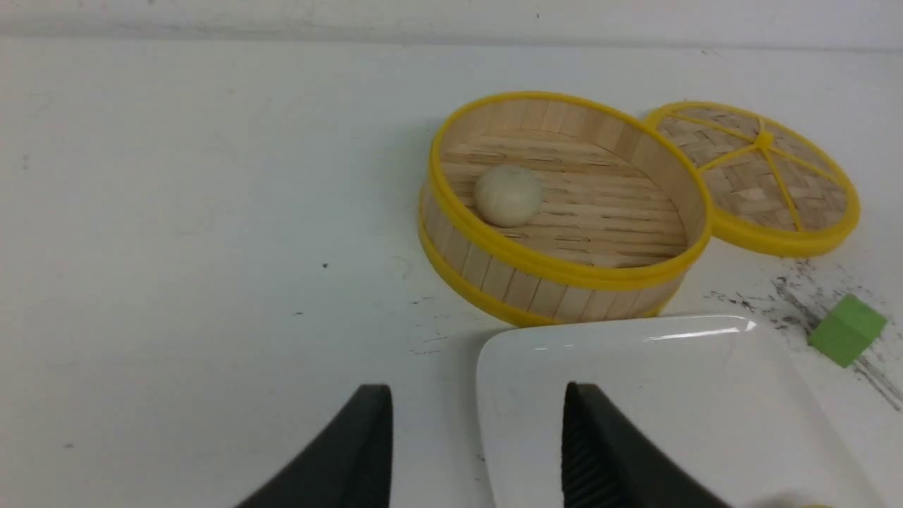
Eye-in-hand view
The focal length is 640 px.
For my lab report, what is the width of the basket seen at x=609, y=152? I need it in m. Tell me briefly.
Roughly 0.226 m.
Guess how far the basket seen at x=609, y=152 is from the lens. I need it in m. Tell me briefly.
Depth: 0.586 m.
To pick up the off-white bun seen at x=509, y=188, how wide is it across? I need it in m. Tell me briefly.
I'd say 0.051 m.
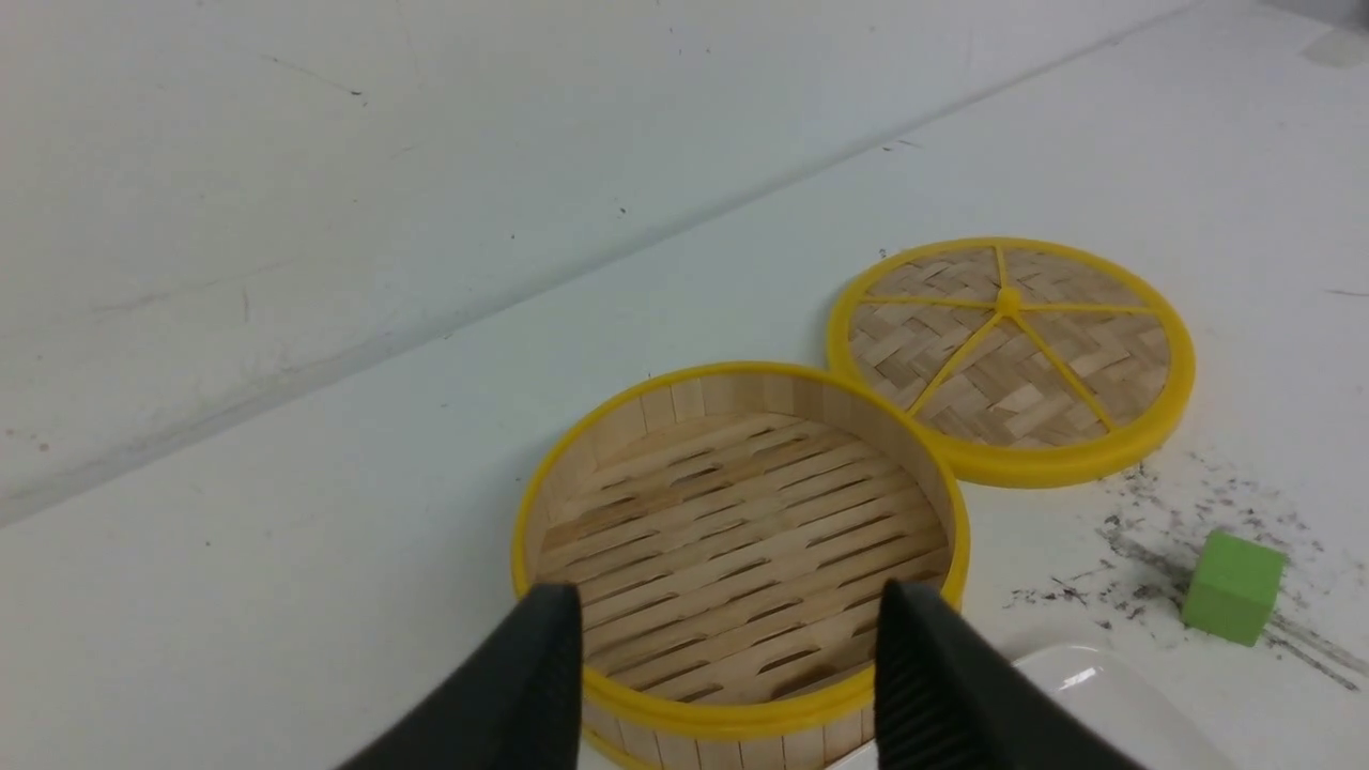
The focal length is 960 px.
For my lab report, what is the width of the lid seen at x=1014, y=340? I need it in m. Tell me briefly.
Roughly 0.219 m.
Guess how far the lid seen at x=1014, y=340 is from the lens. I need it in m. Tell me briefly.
Depth: 0.591 m.
